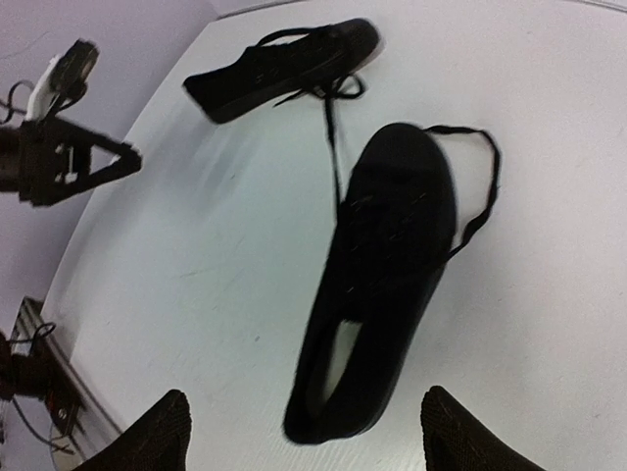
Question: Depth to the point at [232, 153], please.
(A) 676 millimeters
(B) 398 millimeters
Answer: (B) 398 millimeters

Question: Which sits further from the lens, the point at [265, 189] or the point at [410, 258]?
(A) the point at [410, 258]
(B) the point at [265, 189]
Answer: (B) the point at [265, 189]

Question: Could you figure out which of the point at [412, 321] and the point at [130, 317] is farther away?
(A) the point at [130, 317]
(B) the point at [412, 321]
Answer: (A) the point at [130, 317]

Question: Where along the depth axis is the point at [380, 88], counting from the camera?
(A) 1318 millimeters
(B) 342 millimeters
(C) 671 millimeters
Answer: (B) 342 millimeters

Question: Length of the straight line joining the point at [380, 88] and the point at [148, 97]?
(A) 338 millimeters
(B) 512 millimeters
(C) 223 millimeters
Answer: (B) 512 millimeters

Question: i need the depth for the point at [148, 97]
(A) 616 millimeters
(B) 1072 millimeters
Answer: (A) 616 millimeters

